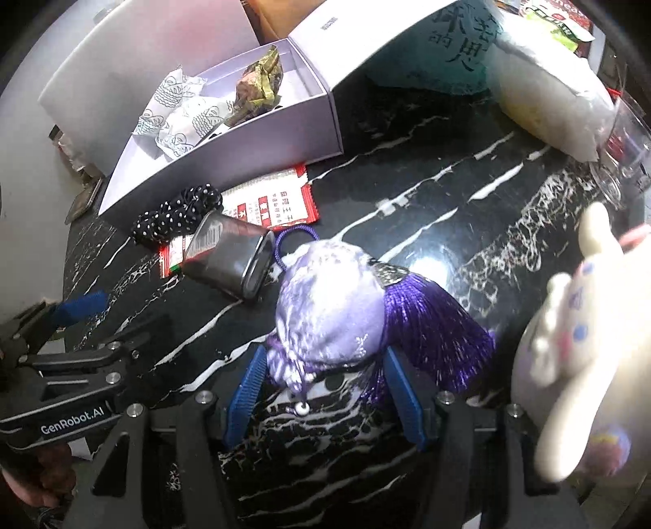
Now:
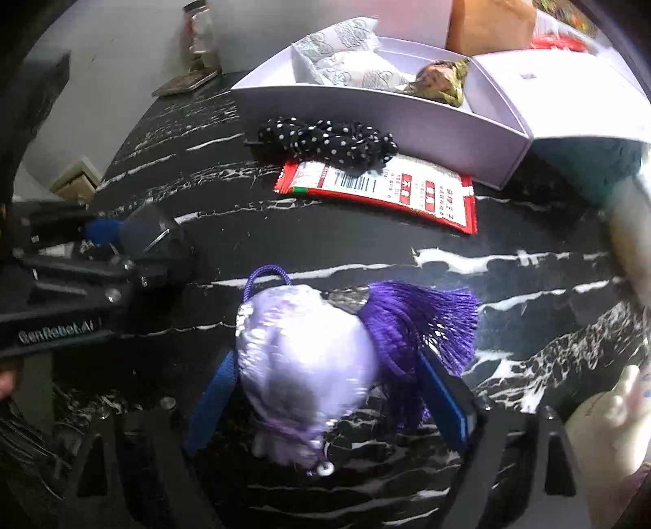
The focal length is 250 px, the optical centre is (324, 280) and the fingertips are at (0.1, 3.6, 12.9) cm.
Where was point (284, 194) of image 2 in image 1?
[167, 276]
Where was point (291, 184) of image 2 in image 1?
[169, 265]
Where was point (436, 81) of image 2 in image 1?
[247, 91]
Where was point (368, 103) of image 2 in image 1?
[191, 163]
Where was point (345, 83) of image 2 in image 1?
[183, 142]
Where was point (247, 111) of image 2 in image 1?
[118, 224]
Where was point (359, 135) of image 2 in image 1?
[187, 201]
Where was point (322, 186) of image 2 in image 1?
[185, 256]
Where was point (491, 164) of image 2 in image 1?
[314, 139]
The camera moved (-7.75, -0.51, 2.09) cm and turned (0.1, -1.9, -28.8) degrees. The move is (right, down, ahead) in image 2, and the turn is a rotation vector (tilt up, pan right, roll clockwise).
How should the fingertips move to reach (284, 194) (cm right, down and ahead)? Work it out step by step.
Match in image 1: (167, 276)
Lens distortion: too large to triangulate
Estimated depth ≈ 16.3 cm
Right of the camera ≈ -2.7 cm
Down from the camera ≈ -5.9 cm
From the fingertips = (right, down, depth) - fingertips = (-2.7, -5.9, 16.3) - (0.1, 3.6, 12.9) = (-2.8, -9.5, 3.4) cm
Between the fingers? no
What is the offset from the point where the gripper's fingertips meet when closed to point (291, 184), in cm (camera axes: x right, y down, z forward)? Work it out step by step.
Match in image 1: (169, 265)
Lens distortion: too large to triangulate
Estimated depth ≈ 15.8 cm
Right of the camera ≈ -2.2 cm
Down from the camera ≈ -6.4 cm
From the fingertips = (right, down, depth) - fingertips = (-2.2, -6.4, 15.8) - (0.1, 3.6, 12.9) = (-2.3, -10.0, 2.9) cm
Between the fingers? no
